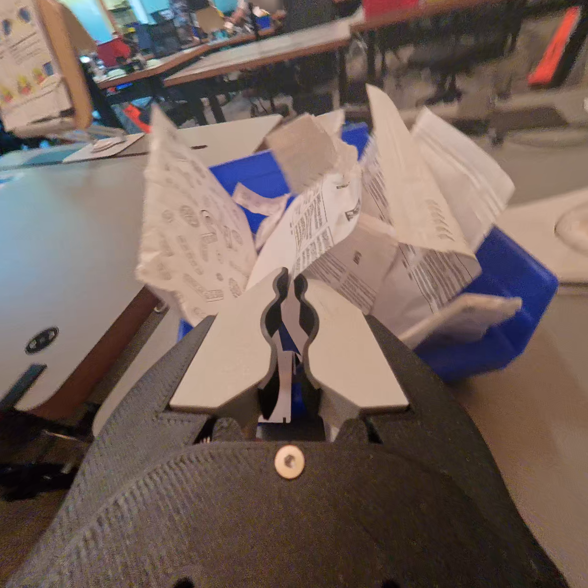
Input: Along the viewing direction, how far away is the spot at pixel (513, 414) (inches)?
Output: 7.1 in
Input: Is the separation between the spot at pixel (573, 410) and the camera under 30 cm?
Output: yes
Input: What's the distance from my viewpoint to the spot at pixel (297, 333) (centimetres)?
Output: 17.2 cm
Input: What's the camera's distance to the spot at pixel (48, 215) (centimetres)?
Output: 51.4 cm
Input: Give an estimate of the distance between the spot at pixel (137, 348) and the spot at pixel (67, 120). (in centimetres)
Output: 69.1 cm
